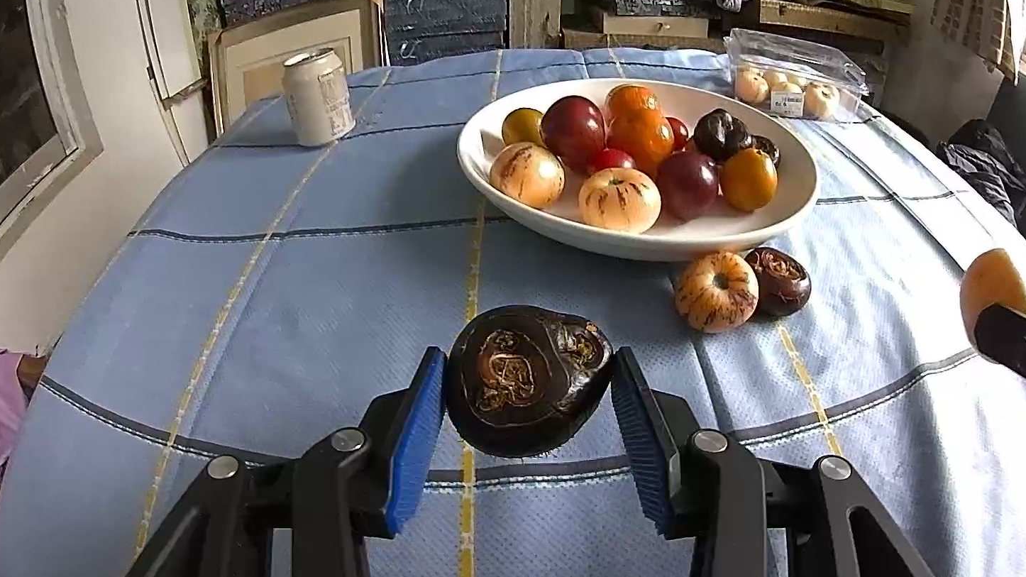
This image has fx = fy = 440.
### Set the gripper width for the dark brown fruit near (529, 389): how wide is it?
Around 4.3 cm.

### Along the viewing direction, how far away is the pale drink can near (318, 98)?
Around 35.9 cm.

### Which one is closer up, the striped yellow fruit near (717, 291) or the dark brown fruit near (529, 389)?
The dark brown fruit.

